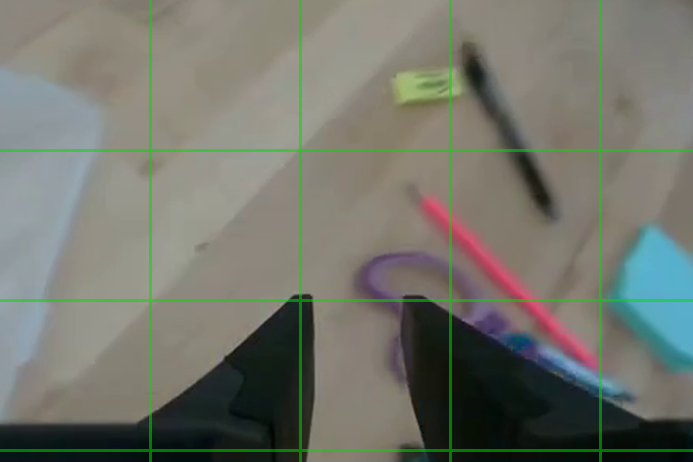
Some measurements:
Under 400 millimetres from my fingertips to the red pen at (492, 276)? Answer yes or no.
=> Yes.
